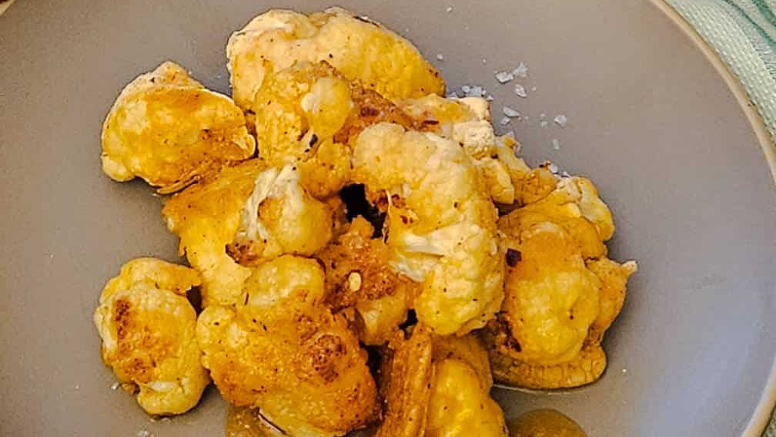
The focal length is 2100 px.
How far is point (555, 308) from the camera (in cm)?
53.6
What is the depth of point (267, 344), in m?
0.524
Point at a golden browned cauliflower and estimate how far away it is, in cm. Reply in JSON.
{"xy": [329, 46], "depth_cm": 56.8}
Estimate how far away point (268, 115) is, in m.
0.549
